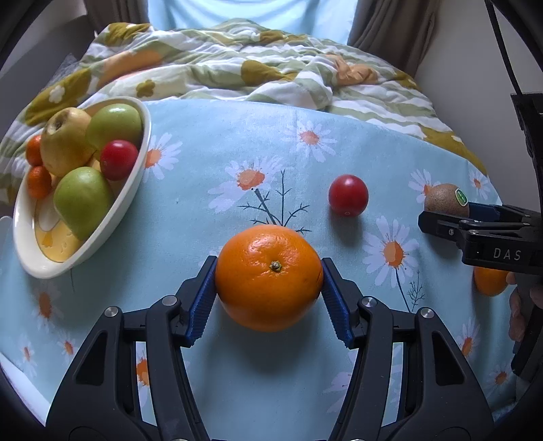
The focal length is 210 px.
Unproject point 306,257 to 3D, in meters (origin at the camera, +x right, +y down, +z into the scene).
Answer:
(0.018, 0.024, 0.098)

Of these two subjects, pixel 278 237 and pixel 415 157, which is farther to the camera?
pixel 415 157

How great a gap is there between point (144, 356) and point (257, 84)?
24.49 inches

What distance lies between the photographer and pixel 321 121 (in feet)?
0.685

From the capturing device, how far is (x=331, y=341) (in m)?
0.115

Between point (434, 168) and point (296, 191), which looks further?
point (434, 168)

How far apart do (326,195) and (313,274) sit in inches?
3.38

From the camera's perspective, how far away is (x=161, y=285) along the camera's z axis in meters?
0.123

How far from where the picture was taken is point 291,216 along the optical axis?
0.155 m

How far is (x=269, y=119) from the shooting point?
0.203 metres

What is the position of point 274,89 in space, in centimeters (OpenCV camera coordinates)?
(0.9, -26.1, 41.0)

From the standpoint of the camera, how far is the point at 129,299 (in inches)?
4.50

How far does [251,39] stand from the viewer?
2.322ft

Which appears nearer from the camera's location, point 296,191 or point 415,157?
point 296,191

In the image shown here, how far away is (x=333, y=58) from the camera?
1.908 feet

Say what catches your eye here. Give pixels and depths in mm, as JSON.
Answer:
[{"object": "loose red fruit", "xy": [348, 200], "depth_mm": 142}, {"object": "white bowl", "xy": [101, 234], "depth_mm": 102}, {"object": "large orange", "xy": [268, 278], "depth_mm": 88}]

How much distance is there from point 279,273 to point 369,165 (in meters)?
0.152

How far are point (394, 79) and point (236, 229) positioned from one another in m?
0.969
